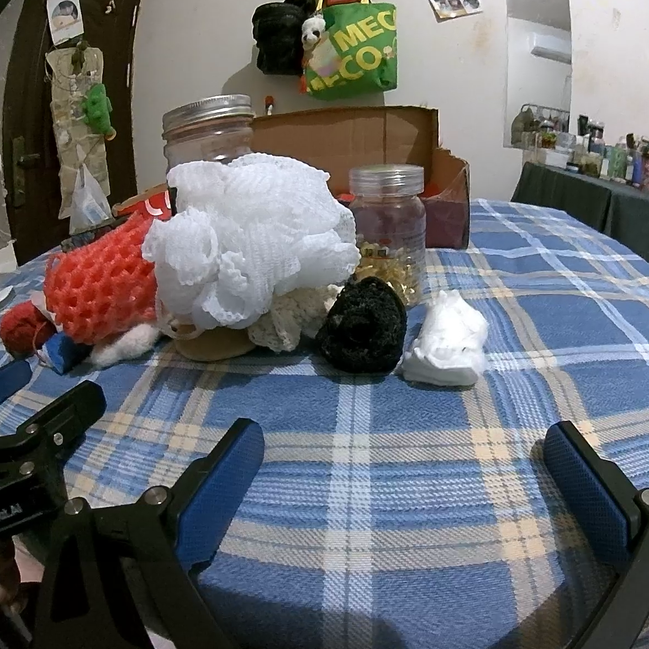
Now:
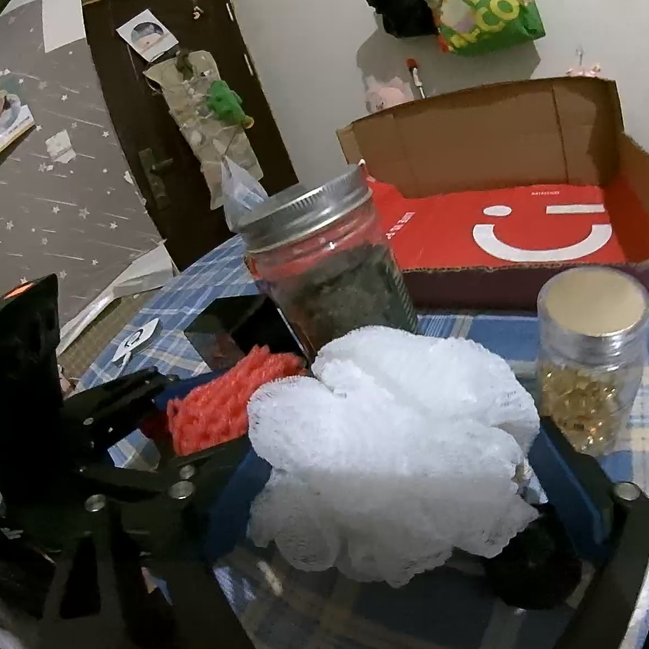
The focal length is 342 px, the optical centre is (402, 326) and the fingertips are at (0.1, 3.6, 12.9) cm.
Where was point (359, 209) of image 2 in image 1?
[244, 117]
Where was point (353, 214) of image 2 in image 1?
[240, 119]
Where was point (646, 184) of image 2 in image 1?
[445, 171]
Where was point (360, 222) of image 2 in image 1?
[241, 128]
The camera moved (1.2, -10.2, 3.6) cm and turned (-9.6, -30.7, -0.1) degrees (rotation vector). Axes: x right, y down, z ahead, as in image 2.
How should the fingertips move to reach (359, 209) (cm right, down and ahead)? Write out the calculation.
Match in image 1: (244, 117)
Lens distortion: too large to triangulate
Depth by eye: about 12.0 cm
Right of the camera: about -1.6 cm
Down from the camera: about -4.3 cm
Offset = (right, down, depth) - fingertips = (-1.6, -4.3, 12.0) - (0.1, 3.6, 12.9) = (-1.7, -7.9, -0.9) cm
Would the fingertips close on that exact spot? no
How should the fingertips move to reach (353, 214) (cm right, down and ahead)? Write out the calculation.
Match in image 1: (240, 119)
Lens distortion: too large to triangulate
Depth by eye: about 11.8 cm
Right of the camera: about -1.8 cm
Down from the camera: about -4.1 cm
Offset = (right, down, depth) - fingertips = (-1.8, -4.1, 11.8) - (0.1, 3.6, 12.9) = (-1.9, -7.7, -1.1) cm
Would the fingertips close on that exact spot? no
